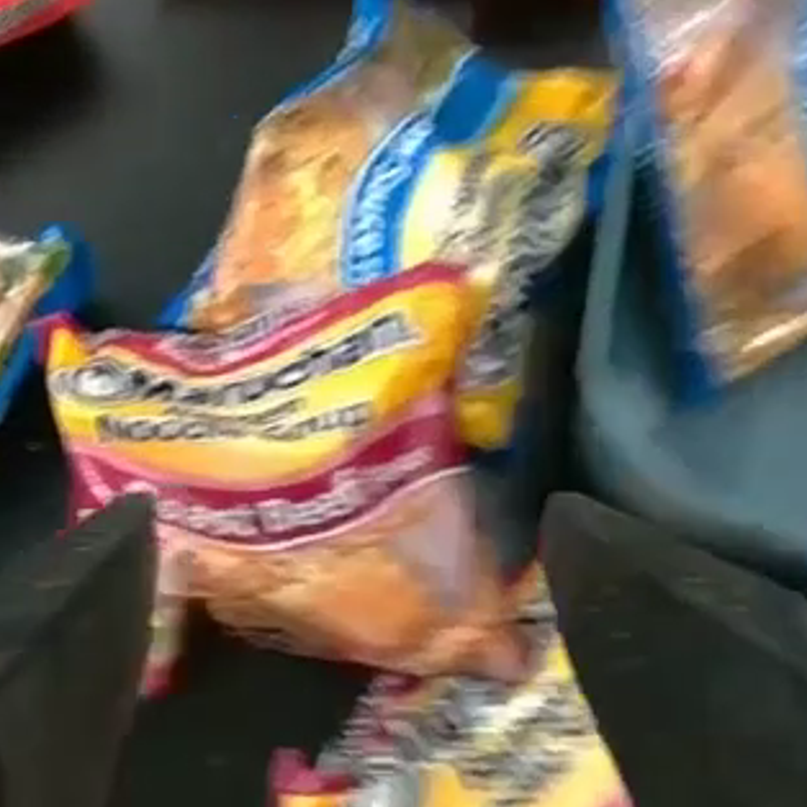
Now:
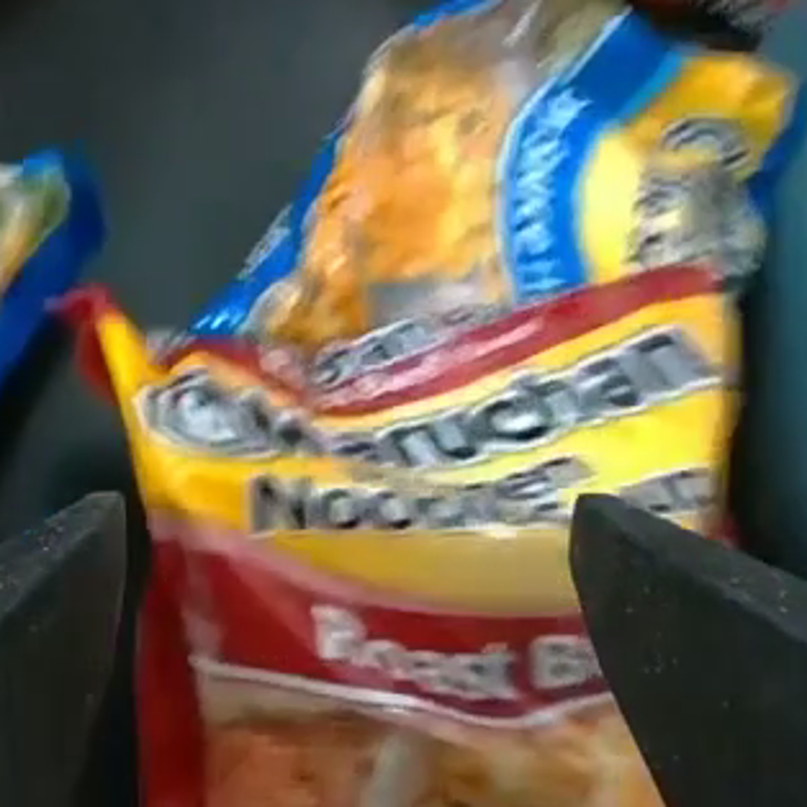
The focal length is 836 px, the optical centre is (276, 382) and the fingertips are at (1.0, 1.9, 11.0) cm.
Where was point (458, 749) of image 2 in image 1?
[215, 563]
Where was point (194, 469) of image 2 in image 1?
[72, 412]
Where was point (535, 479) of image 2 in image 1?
[280, 411]
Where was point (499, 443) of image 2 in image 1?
[276, 390]
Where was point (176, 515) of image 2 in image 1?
[67, 438]
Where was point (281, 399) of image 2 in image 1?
[161, 369]
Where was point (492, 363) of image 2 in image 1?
[296, 339]
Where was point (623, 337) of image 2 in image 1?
[369, 318]
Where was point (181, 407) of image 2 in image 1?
[80, 378]
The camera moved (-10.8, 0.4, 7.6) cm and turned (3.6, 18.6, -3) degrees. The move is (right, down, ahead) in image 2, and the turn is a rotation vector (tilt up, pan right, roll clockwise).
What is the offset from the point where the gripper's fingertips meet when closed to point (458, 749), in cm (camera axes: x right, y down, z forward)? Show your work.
Match in image 1: (215, 563)
Lens distortion: small
Without the rotation = (215, 563) rotated by (-3.6, -18.6, 3) degrees = (-91, 626)
Disparity in x = -91 - 458 = -549 px
Pixels from centre = -91 - 276 = -367 px
Depth = (focal length · move right - pixels from centre · move ahead) / disparity = (836 · (-10.8) - (-367) · 7.6) / (-549) = (-9028.8 - (-2789.2)) / (-549) = -6239.6 / (-549) = 11.4 cm
Right of the camera = (x - centre x) · depth / focal length = (458 - 276) · 11.4 / 836 = 2.5 cm
Down from the camera = (y - centre y) · depth / focal length = (749 - 382) · 11.4 / 836 = 5.0 cm
From the fingertips = (right, down, depth) - fingertips = (2.5, 5.0, 11.4) - (1.0, 1.9, 11.0) = (1.5, 3.1, 0.4) cm
Would the fingertips close on that exact spot? no
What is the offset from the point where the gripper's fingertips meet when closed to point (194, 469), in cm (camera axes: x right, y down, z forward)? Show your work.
Match in image 1: (72, 412)
Lens distortion: small
Without the rotation = (72, 412) rotated by (-3.6, -18.6, 3) degrees = (-258, 453)
Disparity in x = -258 - 194 = -452 px
Pixels from centre = -258 - 276 = -534 px
Depth = (focal length · move right - pixels from centre · move ahead) / disparity = (836 · (-10.8) - (-534) · 7.6) / (-452) = (-9028.8 - (-4058.4)) / (-452) = -4970.4 / (-452) = 11.0 cm
Right of the camera = (x - centre x) · depth / focal length = (194 - 276) · 11.0 / 836 = -1.1 cm
Down from the camera = (y - centre y) · depth / focal length = (469 - 382) · 11.0 / 836 = 1.1 cm
From the fingertips = (right, down, depth) - fingertips = (-1.1, 1.1, 11.0) - (1.0, 1.9, 11.0) = (-2.1, -0.8, 0.0) cm
Would the fingertips close on that exact spot? maybe
